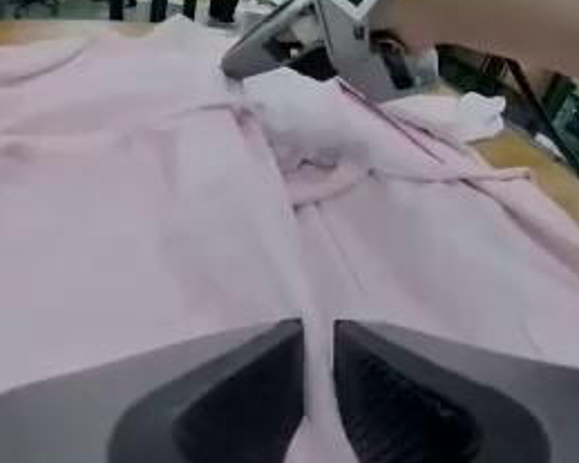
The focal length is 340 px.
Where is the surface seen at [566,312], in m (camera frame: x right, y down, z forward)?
(0.206, 0.071, 0.214)

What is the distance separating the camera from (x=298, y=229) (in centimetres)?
22.3

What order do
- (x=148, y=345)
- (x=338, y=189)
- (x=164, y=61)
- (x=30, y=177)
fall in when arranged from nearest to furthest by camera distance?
1. (x=148, y=345)
2. (x=30, y=177)
3. (x=338, y=189)
4. (x=164, y=61)

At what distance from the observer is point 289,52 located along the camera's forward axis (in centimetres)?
23.2

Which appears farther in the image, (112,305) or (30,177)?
(30,177)

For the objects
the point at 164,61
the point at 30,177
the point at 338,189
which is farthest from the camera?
the point at 164,61

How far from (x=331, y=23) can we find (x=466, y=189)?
0.703 ft

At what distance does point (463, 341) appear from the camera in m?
0.18

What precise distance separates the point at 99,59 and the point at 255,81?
0.614 ft

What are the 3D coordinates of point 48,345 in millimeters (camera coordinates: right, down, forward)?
(-106, 54, 135)

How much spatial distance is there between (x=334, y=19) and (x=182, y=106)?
0.17 m

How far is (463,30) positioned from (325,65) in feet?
0.39

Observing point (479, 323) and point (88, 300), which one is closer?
point (88, 300)

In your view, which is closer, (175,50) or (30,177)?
(30,177)

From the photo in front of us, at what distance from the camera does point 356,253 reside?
219 mm

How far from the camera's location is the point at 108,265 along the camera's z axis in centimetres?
17.3

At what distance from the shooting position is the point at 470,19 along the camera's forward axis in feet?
0.54

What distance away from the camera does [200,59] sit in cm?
40.5

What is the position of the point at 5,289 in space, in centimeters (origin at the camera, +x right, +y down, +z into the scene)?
(-13.9, 3.5, 14.4)

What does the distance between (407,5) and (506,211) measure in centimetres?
22.4

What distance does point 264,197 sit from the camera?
0.24 metres

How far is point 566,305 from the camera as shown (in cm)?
22.0

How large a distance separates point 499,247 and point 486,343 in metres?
0.10
